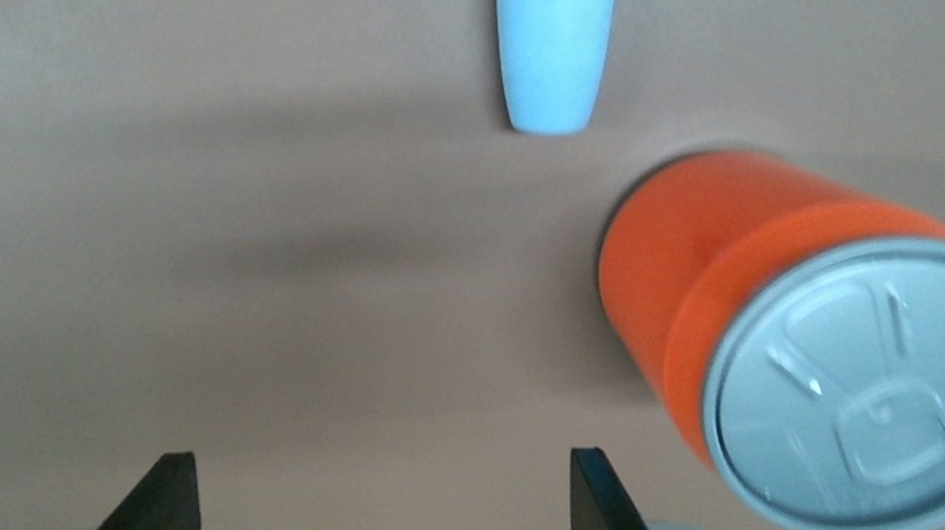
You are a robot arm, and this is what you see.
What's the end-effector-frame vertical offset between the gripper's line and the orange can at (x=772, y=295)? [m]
0.013 meters up
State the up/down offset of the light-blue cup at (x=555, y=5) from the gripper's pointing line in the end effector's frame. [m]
0.170 meters up
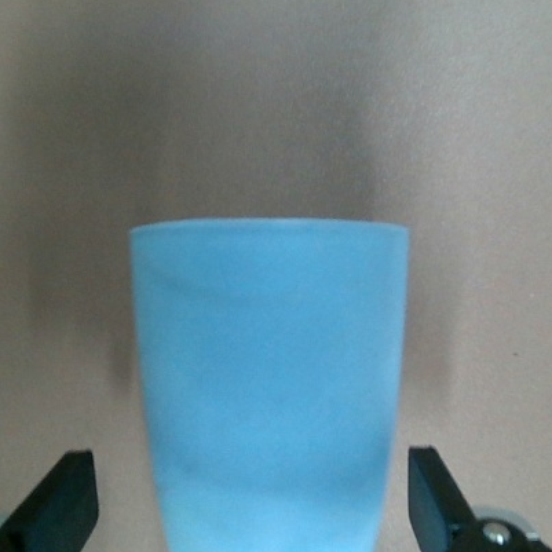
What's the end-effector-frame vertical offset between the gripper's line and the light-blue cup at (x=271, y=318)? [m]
0.052 meters up
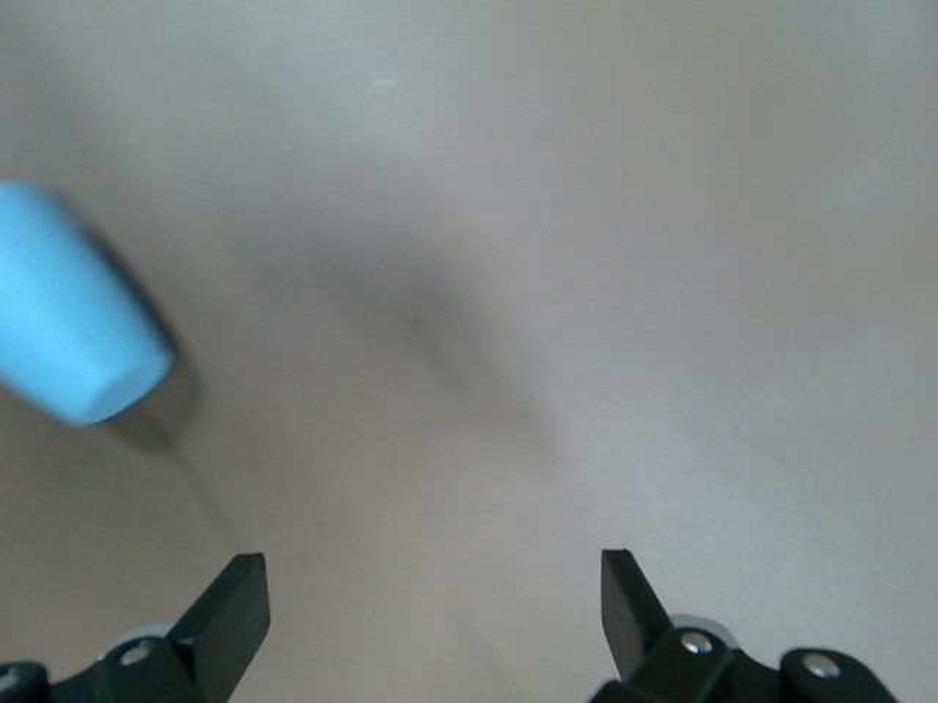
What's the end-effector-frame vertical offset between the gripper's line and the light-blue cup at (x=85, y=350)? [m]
0.050 meters up
